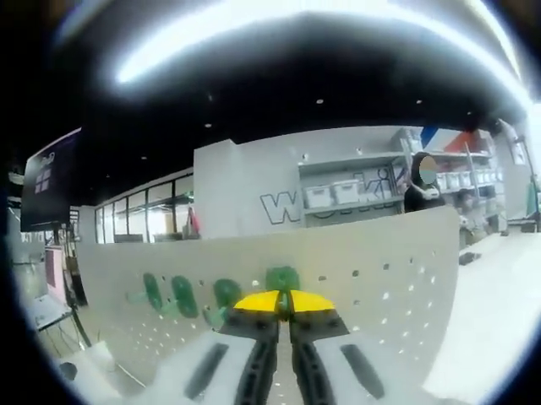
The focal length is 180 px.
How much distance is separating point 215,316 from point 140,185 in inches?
211.72

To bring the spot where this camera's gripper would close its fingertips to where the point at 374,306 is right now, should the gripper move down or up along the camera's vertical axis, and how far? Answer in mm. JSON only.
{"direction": "down", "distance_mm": 25}

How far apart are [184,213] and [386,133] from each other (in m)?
4.366

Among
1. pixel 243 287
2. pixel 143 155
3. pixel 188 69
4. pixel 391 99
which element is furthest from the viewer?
pixel 143 155

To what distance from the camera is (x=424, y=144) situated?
8.159 ft

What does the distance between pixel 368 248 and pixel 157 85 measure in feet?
7.812

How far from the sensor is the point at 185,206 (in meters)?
3.607

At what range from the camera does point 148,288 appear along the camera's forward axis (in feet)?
0.474

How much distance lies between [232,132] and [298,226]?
1.810m

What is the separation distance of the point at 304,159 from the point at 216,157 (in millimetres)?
1522

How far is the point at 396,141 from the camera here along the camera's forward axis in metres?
2.250

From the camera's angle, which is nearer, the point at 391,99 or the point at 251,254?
the point at 251,254

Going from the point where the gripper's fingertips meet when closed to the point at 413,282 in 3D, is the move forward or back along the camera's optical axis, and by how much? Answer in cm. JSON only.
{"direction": "back", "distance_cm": 1.7}

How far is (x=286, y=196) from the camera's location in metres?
2.701

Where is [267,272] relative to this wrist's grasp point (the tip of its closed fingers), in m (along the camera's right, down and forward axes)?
(-0.022, -0.006, 0.001)

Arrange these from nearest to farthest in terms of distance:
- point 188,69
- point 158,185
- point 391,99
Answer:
1. point 188,69
2. point 391,99
3. point 158,185

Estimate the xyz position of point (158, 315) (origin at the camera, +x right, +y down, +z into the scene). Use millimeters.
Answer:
(-141, 125, 140)

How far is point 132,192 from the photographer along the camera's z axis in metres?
3.907

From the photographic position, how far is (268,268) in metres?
0.128

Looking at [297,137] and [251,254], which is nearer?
[251,254]

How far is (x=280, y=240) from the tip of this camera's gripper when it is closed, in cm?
3.3

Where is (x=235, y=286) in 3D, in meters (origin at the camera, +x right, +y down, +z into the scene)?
(-0.037, 0.064, 0.131)

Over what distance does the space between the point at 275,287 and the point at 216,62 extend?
2019 millimetres

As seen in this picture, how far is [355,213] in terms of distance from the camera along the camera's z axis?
247.4cm

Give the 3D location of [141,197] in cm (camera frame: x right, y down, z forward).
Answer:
(-389.4, -28.1, 387.7)

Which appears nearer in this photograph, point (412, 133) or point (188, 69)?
point (188, 69)

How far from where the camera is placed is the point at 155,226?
3.689 m
